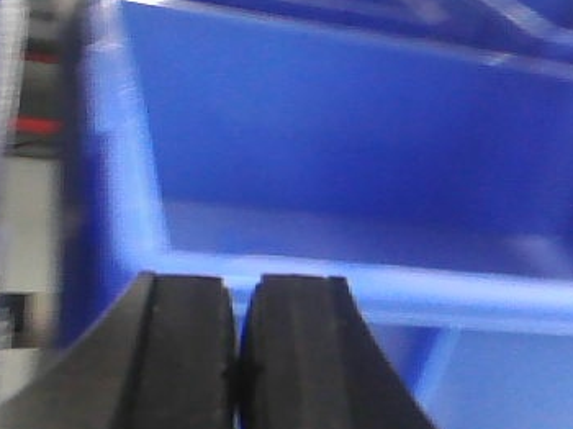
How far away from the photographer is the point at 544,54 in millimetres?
797

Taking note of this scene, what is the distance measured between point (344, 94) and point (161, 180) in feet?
0.541

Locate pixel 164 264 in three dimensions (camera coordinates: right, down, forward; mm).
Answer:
(-45, 19, 306)

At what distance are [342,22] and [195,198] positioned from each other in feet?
0.769

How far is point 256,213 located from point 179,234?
8.4 cm

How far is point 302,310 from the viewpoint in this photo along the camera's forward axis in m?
0.106

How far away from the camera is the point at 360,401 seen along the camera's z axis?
3.53 inches

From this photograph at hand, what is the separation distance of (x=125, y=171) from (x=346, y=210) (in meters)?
0.377

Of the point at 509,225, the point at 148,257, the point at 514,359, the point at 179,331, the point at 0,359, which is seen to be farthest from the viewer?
the point at 509,225

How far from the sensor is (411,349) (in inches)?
14.64

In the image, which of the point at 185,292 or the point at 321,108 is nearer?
the point at 185,292

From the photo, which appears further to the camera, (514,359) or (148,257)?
(514,359)

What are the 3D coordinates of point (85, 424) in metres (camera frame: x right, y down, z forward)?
(-0.018, 0.019, 0.076)

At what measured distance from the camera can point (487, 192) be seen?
74.3cm

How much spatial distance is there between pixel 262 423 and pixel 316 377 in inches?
0.40

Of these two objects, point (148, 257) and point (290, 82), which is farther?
point (290, 82)

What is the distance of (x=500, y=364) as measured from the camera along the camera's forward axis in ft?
1.278

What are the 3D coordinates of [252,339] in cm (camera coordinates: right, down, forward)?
(-0.4, 1.5, 10.1)

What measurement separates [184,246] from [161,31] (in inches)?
6.41

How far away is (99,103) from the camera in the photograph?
41.1cm

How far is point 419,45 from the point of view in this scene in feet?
2.215

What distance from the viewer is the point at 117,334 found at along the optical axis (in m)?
0.097

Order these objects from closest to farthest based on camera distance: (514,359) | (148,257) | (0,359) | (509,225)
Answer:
(148,257)
(514,359)
(0,359)
(509,225)
